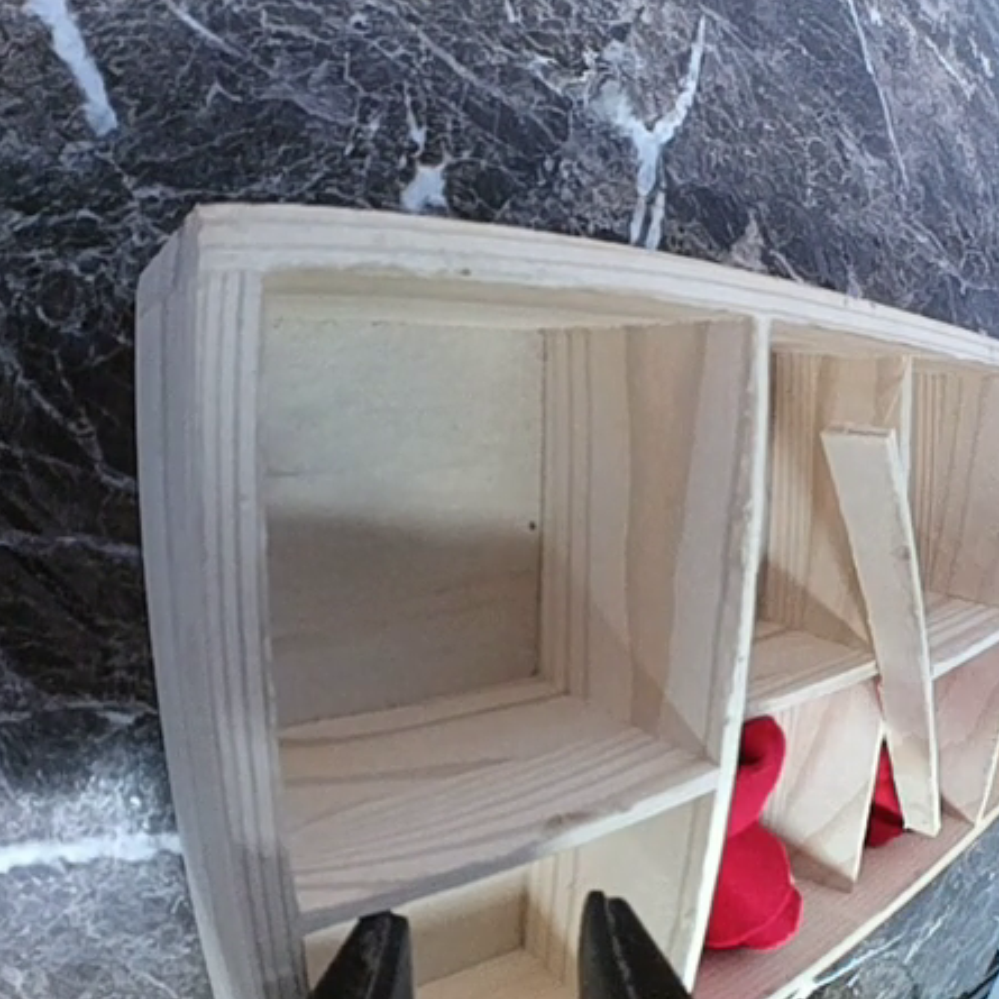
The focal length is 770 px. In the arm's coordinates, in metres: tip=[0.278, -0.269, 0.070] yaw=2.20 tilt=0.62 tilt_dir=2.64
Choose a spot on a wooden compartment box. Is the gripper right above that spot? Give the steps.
Wooden compartment box: pixel (515, 510)
Where the gripper would land: (324, 758)
Offset right in the image ≈ 0.040 m
Offset up in the image ≈ 0.044 m
Image right, in the arm's axes = (cos(yaw), sin(yaw)) = (cos(2.20), sin(2.20)) = (-0.589, 0.808)
Image up, in the arm's axes = (-sin(yaw), cos(yaw)) = (-0.808, -0.589)
Move = offset right × image right + offset up × image up = 0.040 × (-0.589, 0.808) + 0.044 × (-0.808, -0.589) = (-0.059, 0.006) m
New position = tip + move = (0.278, -0.269) + (-0.059, 0.006) = (0.219, -0.263) m
Distance to move = √((-0.059)² + 0.006²) = 0.059 m
Lined up (within 0.02 m)? 0.059 ≥ 0.02, so no
